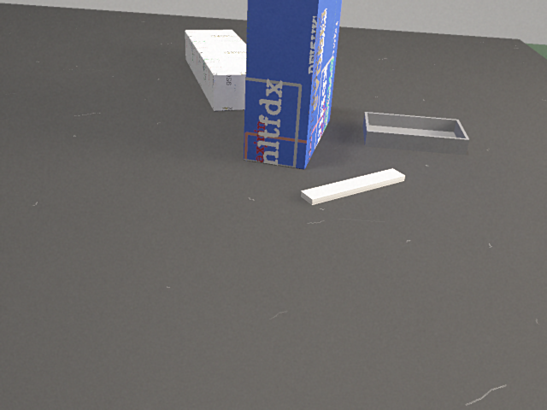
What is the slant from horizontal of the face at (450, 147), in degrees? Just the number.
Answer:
90
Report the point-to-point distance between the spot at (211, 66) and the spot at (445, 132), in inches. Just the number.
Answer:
8
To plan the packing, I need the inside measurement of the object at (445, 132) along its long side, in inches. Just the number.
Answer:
3
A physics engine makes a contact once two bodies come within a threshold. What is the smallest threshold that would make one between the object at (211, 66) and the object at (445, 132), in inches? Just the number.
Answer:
3
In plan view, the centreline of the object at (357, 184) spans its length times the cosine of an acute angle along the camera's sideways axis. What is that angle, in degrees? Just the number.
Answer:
31
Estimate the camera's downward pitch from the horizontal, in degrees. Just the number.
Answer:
29
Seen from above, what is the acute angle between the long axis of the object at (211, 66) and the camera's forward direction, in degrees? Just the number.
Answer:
17
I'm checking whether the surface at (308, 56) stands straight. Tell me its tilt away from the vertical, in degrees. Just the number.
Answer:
0
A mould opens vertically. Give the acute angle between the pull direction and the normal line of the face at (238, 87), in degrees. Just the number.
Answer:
90
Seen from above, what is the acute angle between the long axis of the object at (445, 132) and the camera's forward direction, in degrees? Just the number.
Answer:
86
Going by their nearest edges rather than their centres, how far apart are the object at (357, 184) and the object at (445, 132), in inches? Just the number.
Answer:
2
